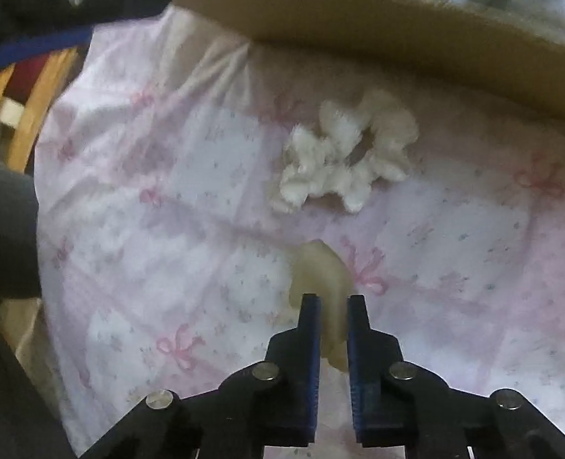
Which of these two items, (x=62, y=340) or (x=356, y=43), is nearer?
(x=356, y=43)

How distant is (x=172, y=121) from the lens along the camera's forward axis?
0.200m

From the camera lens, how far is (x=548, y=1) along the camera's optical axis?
0.248 feet

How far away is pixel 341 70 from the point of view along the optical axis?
16.0cm

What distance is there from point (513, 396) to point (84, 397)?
0.220 meters

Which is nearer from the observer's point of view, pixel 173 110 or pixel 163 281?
pixel 163 281

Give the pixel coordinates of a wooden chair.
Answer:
(4, 101)

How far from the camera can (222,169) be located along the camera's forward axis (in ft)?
0.587

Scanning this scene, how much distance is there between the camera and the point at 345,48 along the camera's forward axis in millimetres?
149

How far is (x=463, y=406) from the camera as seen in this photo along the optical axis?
0.065 meters

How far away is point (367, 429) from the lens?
6.4 centimetres

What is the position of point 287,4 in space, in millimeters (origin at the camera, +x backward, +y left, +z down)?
(-105, 1, -81)

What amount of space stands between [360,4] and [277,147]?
0.090 metres

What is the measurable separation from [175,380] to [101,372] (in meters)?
0.056

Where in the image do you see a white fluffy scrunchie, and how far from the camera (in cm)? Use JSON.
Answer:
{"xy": [348, 156], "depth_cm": 13.0}

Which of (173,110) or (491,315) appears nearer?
(491,315)

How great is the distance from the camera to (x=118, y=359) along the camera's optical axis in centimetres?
16.0

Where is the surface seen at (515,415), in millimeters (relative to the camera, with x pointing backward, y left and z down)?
(-54, -49, 42)

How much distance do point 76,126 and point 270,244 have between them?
0.209m
